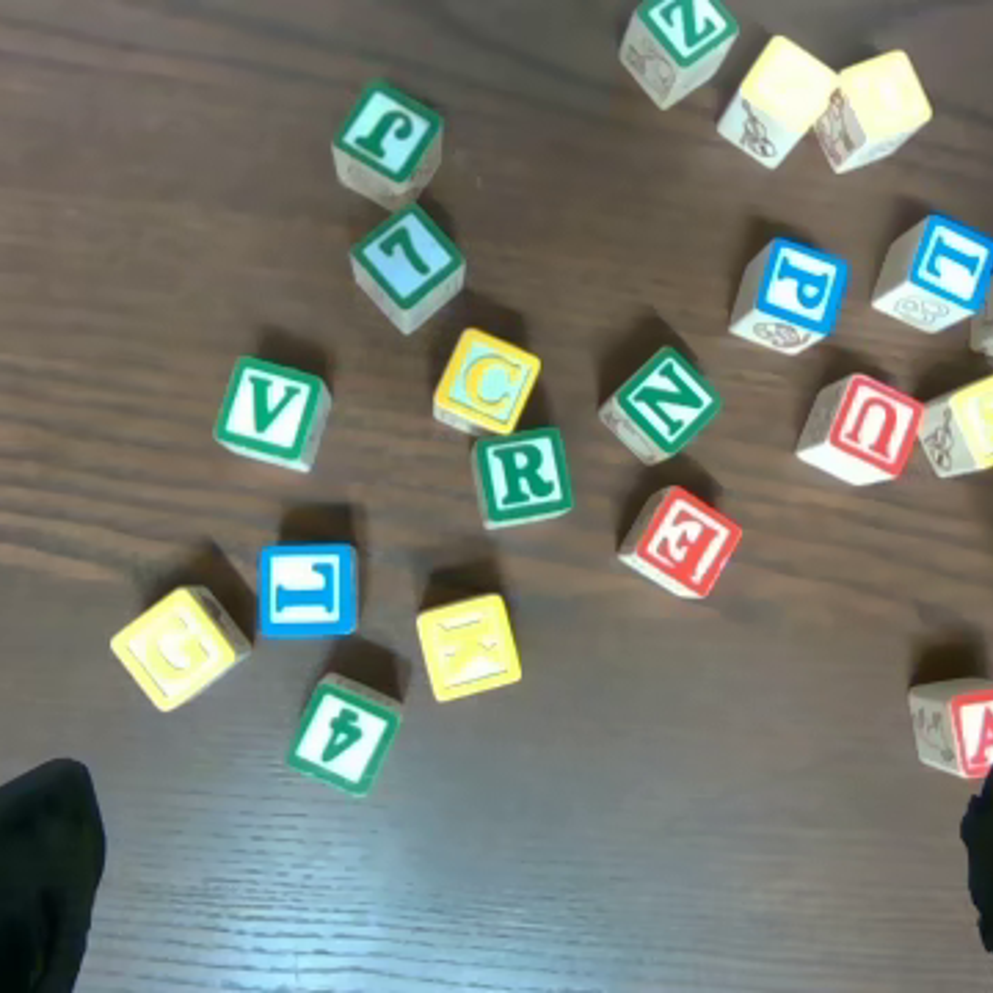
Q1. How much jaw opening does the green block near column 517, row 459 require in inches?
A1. 1.2

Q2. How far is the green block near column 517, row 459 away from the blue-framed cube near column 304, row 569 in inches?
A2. 3.2

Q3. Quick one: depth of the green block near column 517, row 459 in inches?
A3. 12.3

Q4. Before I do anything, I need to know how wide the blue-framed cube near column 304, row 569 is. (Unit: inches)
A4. 1.3

